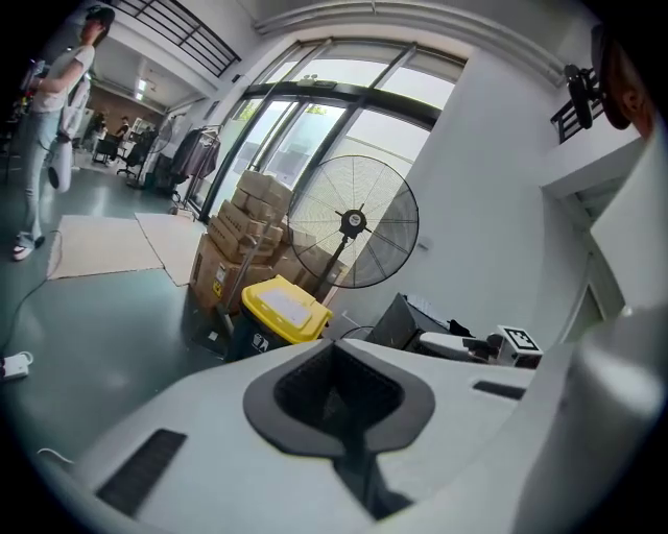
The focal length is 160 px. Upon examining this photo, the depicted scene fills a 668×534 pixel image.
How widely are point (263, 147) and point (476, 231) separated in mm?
2647

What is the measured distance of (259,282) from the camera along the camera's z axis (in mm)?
1093

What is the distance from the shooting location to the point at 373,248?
0.939 meters

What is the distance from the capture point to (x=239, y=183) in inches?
38.98

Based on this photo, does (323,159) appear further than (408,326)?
Yes

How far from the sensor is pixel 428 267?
3.470ft

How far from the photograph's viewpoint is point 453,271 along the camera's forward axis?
1.000 metres

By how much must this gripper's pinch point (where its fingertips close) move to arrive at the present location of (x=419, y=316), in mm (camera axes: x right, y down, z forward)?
(337, 152, 445)

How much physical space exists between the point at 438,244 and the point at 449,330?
0.662 m

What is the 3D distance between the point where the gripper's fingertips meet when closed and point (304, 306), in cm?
68.8

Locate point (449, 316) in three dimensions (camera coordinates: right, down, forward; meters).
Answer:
(0.906, 0.401, 1.010)

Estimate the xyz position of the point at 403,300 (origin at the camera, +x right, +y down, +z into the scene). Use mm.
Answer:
(339, 172, 692)

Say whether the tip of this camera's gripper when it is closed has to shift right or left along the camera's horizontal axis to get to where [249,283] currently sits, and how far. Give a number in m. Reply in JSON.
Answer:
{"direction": "left", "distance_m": 0.576}

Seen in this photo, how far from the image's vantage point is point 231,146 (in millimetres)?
2070

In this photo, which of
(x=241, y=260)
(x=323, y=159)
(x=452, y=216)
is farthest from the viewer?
(x=323, y=159)

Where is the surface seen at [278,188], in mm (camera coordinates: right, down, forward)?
(-332, -477, 895)

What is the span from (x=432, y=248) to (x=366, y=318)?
0.735 meters

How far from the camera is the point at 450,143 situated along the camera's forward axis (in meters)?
0.937

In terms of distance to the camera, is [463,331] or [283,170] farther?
[283,170]

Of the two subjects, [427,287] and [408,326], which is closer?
[408,326]

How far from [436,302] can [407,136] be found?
176.1 centimetres

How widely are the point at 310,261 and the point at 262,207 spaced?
44.3 cm

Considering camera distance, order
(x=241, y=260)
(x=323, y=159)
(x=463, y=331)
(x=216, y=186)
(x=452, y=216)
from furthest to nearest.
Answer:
1. (x=216, y=186)
2. (x=323, y=159)
3. (x=452, y=216)
4. (x=241, y=260)
5. (x=463, y=331)

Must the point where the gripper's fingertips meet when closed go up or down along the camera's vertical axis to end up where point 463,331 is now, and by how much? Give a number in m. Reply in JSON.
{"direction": "down", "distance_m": 0.300}

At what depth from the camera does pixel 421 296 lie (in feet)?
3.528

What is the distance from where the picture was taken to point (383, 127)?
1.431m

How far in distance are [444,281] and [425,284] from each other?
0.487 feet
